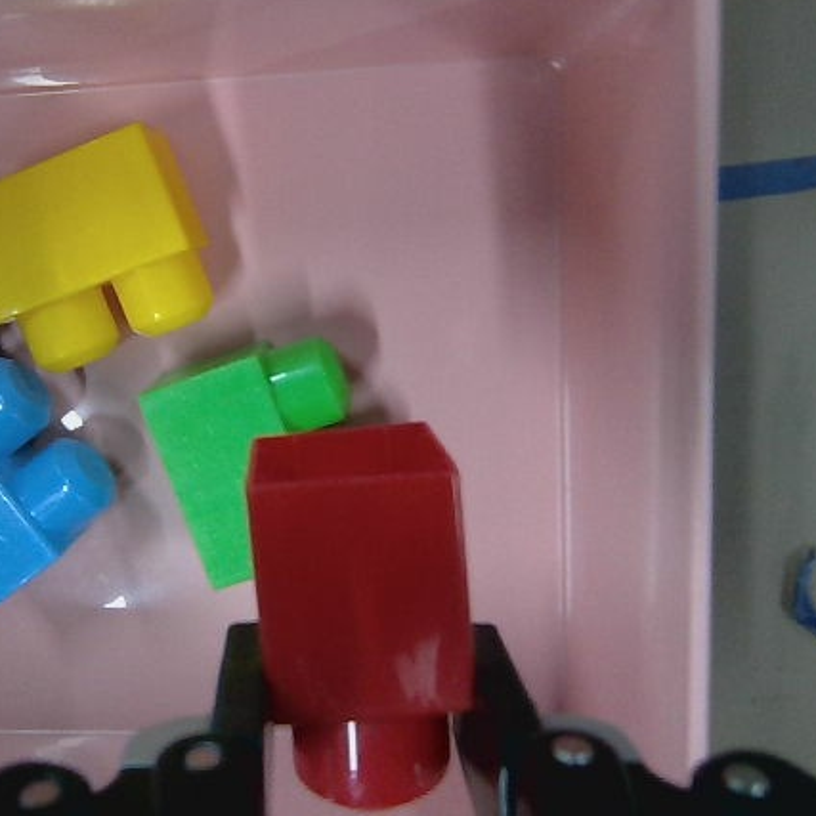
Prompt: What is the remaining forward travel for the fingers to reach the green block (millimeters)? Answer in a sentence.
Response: Projected onto the approach axis, the distance from the fingertips to the green block comes to 99 millimeters.

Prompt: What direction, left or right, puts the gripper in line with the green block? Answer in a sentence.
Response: To bring the tool in line with the green block, nudge it left.

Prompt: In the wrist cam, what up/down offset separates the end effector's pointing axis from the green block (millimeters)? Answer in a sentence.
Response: In the eye-in-hand camera, the up/down gap between the gripper's aim and the green block is 31 millimeters up.

